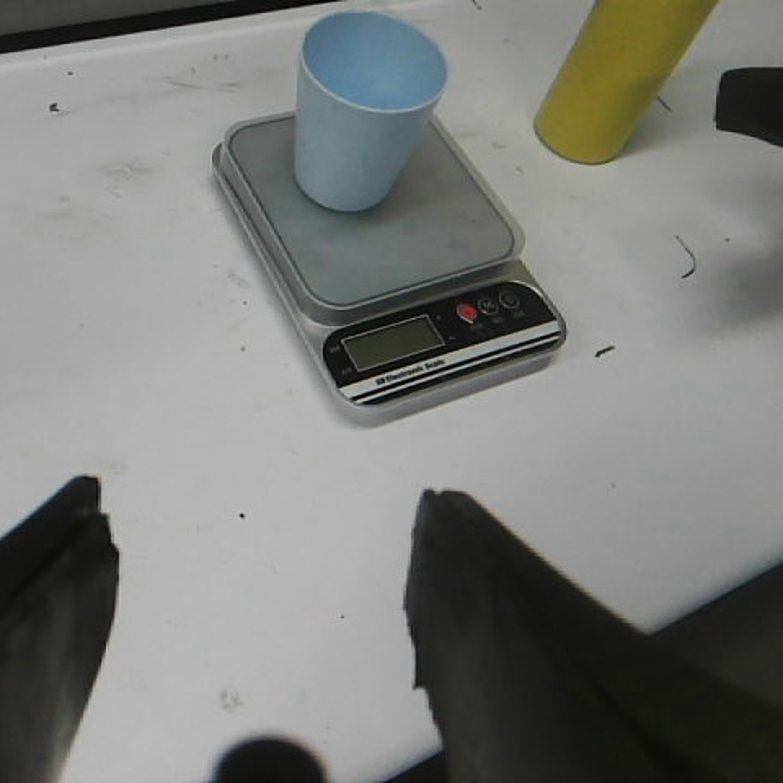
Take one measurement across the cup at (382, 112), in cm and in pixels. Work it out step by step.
True span ≈ 6.5 cm
Opposite edges: (298, 108), (429, 115)
Span in pixels = √((429 - 298)² + (115 - 108)²) = 131 px
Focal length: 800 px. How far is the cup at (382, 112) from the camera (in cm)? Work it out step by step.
Distance from the camera = focal length × true span / span in pixels = 800 × 6.5 / 131 = 39.7 cm
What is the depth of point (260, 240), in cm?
45.4
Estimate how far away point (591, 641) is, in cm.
7.7
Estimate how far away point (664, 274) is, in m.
0.515
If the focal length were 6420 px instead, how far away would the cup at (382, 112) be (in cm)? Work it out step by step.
Distance from the camera = focal length × true span / span in pixels = 6420 × 6.5 / 131 = 318.5 cm
